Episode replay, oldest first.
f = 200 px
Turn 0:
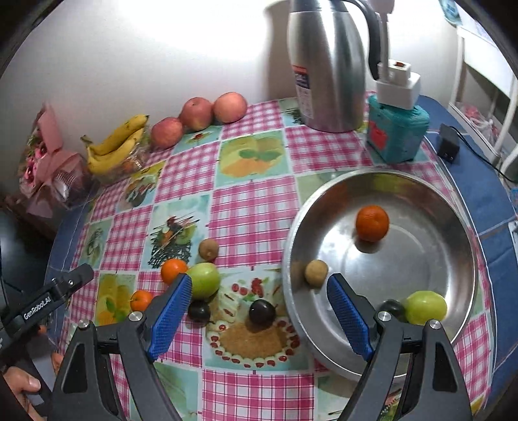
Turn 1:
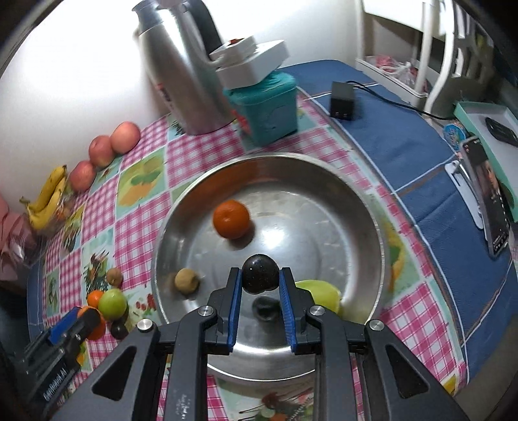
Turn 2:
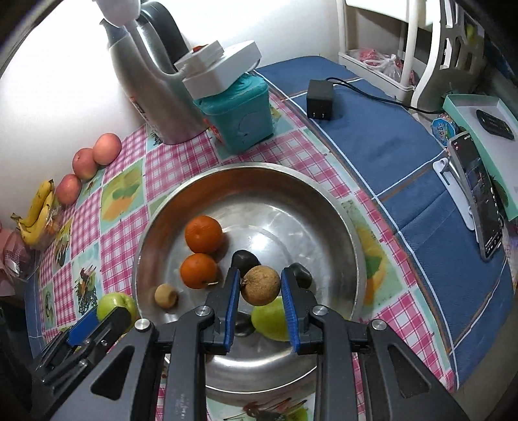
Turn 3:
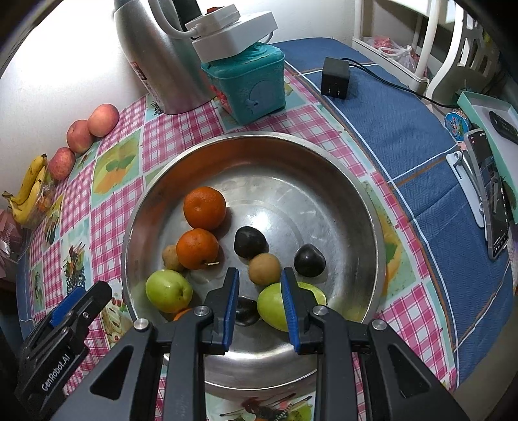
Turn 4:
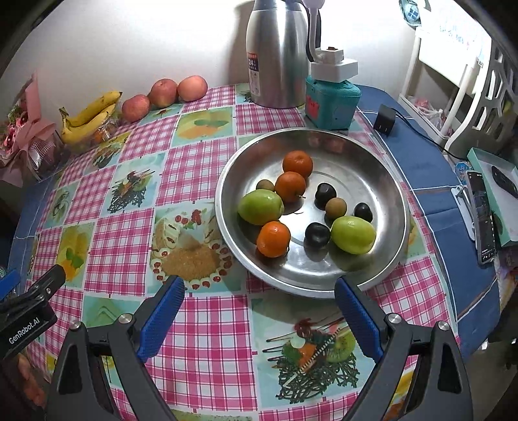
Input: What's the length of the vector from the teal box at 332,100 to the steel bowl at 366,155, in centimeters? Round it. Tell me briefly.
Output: Straight line: 10 cm.
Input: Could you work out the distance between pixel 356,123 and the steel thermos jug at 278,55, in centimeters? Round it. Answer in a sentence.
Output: My estimate is 20 cm.
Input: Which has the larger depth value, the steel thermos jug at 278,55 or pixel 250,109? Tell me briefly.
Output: Pixel 250,109, I'd say.
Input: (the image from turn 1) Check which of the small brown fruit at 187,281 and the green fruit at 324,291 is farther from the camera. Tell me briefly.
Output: The small brown fruit.
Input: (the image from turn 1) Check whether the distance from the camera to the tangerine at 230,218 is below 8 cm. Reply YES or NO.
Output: NO
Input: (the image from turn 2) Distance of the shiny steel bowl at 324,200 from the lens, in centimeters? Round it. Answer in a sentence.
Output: That's 18 cm.
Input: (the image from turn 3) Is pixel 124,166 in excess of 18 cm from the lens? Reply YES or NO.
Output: YES
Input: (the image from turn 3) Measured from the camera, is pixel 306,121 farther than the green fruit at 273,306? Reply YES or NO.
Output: YES
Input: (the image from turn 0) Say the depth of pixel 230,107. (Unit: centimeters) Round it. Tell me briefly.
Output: Depth: 35 cm.
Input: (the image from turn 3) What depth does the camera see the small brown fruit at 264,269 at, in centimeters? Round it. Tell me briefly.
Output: 15 cm or so.
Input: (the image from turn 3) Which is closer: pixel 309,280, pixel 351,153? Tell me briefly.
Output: Pixel 309,280.
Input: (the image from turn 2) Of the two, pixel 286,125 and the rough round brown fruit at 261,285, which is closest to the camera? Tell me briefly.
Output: The rough round brown fruit at 261,285.
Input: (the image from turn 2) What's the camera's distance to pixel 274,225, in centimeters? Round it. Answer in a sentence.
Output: The camera is 21 cm from pixel 274,225.
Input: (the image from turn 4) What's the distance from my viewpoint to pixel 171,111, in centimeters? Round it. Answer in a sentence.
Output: I'd estimate 39 cm.
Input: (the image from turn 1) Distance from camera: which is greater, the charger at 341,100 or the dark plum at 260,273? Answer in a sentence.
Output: The charger is the farther one.
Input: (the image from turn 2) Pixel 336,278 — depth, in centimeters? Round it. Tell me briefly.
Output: Maybe 17 cm.
